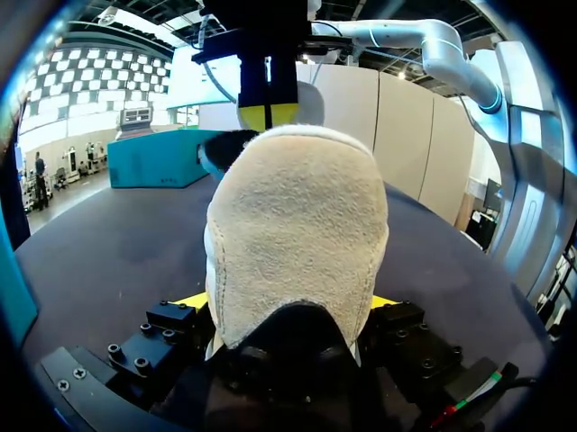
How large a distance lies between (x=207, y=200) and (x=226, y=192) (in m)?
0.309

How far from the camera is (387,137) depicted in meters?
1.864

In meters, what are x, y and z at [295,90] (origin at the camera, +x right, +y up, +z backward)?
(0.007, 0.102, -0.124)

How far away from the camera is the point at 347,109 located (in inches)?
71.94

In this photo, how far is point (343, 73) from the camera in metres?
1.644

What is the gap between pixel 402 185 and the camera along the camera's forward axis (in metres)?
2.081

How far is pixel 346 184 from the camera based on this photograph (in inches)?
2.23

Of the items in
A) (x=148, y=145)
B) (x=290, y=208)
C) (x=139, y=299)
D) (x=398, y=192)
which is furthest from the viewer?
(x=398, y=192)

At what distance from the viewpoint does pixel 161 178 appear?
390 millimetres

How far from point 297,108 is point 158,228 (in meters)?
0.234

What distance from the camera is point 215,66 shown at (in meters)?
1.120

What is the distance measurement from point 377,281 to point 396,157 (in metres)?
2.314

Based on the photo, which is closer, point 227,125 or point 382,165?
point 382,165

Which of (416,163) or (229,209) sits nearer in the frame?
(229,209)

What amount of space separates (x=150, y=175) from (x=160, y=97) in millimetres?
4153

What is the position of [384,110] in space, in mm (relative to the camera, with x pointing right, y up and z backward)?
(1136, 1283, -1732)

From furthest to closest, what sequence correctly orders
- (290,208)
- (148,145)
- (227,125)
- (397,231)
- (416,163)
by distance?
1. (227,125)
2. (416,163)
3. (148,145)
4. (397,231)
5. (290,208)

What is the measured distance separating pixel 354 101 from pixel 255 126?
2.222 m

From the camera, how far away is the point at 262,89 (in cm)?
12.4

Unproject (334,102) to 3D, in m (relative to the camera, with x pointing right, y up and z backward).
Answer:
(0.540, 1.353, -1.828)

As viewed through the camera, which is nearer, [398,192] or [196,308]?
[196,308]

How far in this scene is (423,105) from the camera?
1.581m

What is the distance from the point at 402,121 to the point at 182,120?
10.928ft
